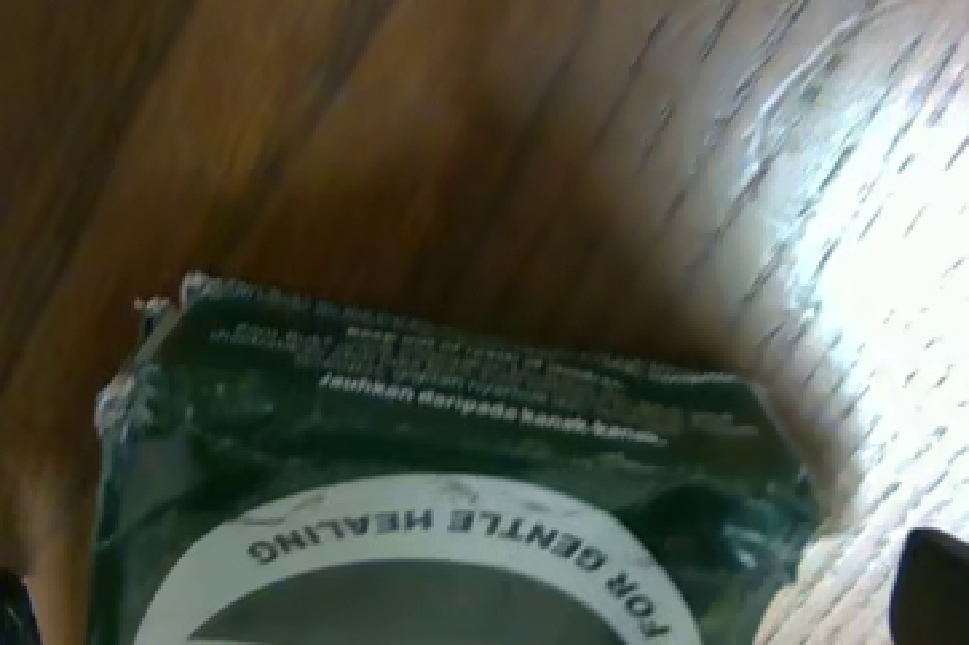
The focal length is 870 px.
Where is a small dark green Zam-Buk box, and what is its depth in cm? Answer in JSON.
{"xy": [426, 560], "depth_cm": 8.0}
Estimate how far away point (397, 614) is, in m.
0.082
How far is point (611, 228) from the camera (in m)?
0.092
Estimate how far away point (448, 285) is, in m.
0.094
